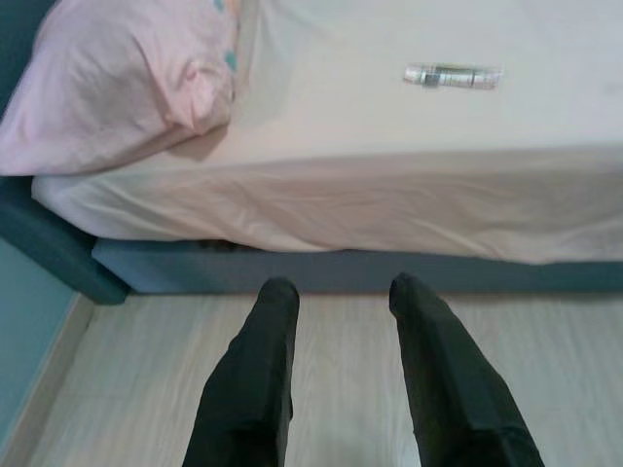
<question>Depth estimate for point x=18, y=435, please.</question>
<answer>Roughly 0.796 metres.</answer>
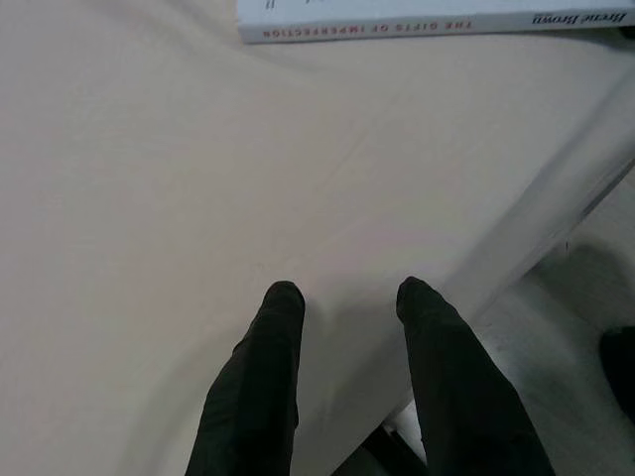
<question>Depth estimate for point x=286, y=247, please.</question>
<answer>Roughly 0.167 metres.</answer>
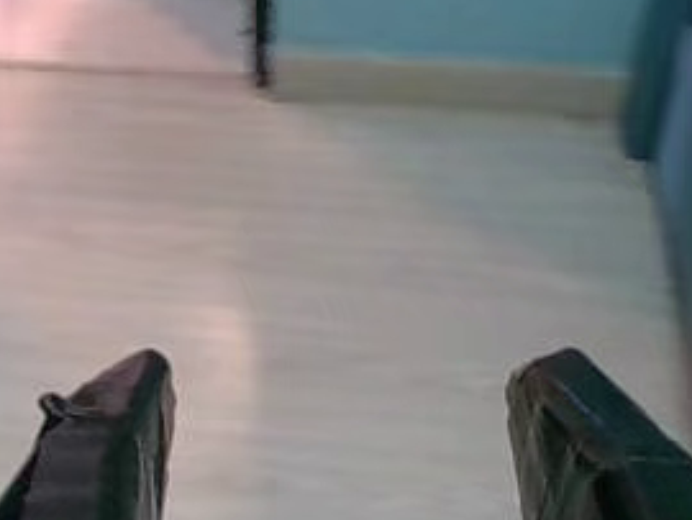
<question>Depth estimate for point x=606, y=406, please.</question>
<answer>Roughly 0.092 metres.</answer>
